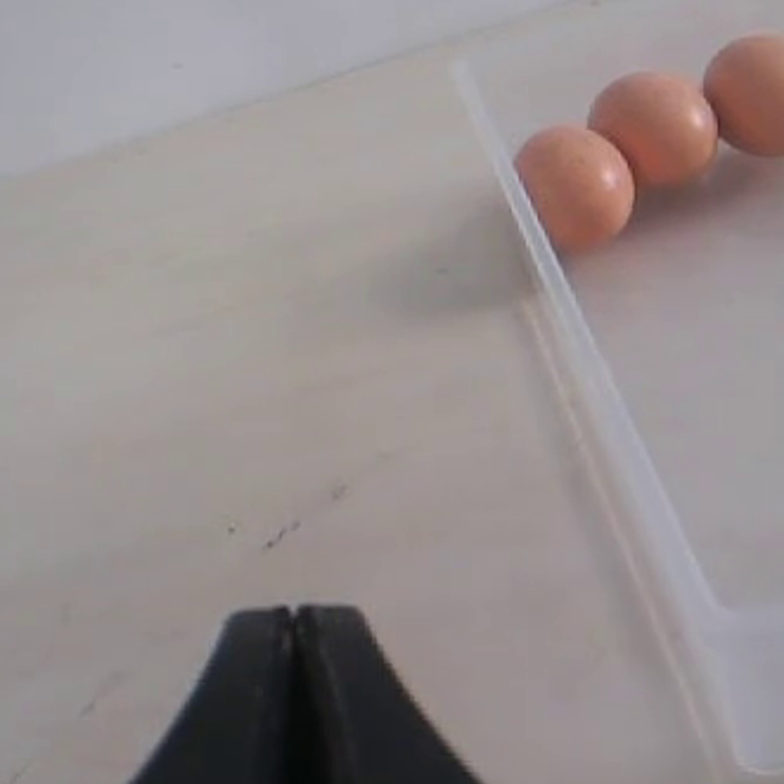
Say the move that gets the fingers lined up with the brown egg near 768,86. 0.182 metres right, 0.022 metres up
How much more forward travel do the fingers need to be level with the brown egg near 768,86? approximately 0.350 metres
